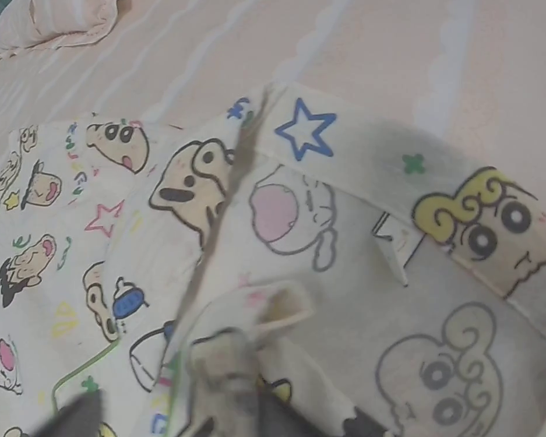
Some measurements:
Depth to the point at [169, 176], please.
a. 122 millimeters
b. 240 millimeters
a.
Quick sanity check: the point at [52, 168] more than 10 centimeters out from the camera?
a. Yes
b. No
a.
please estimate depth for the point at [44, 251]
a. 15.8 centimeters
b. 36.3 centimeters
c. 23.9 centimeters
a.
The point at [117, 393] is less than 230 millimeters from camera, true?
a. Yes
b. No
a.
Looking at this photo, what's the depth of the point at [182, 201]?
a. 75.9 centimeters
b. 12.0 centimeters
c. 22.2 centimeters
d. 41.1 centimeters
b.
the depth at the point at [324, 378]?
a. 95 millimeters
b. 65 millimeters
a.
